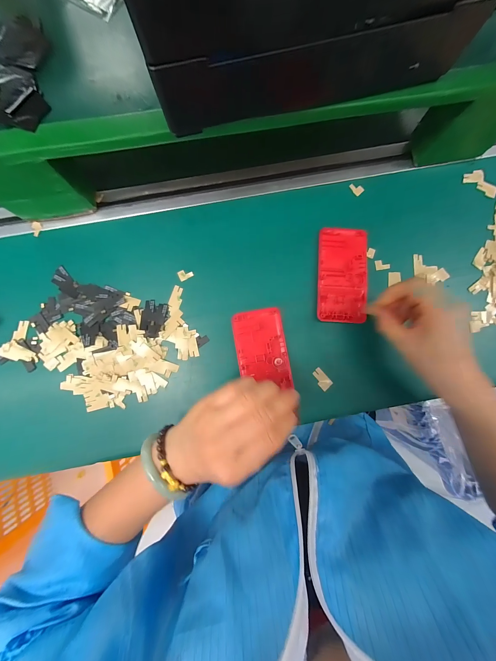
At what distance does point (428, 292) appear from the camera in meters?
0.23

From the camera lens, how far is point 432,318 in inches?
9.01

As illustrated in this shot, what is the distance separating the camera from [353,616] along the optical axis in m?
0.16

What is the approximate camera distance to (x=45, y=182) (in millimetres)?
255

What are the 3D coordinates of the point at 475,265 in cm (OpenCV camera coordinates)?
(30.2, -8.7, 33.0)

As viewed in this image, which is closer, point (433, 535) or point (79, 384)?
point (433, 535)

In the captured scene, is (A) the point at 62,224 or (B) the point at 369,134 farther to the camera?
(B) the point at 369,134

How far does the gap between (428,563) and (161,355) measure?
12.13 inches

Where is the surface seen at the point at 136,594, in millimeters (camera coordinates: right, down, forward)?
(-88, 209, 196)

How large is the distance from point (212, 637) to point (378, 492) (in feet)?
0.57

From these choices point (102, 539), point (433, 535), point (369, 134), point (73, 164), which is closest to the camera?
point (433, 535)

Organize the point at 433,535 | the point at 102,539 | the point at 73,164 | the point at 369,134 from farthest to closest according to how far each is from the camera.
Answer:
the point at 369,134 → the point at 73,164 → the point at 102,539 → the point at 433,535

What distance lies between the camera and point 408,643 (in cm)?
15.1

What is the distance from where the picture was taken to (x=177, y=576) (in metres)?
0.23

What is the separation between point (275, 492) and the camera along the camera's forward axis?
231mm

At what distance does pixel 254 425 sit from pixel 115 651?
0.17 m

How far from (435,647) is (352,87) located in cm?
57.1

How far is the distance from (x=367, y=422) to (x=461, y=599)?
0.886 ft

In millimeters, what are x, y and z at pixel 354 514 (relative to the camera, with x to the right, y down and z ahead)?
(95, 163, 220)

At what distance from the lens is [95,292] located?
1.044 feet

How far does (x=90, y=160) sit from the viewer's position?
28.8 centimetres

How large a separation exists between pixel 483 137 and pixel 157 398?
0.52 meters

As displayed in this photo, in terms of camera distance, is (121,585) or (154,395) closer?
(121,585)
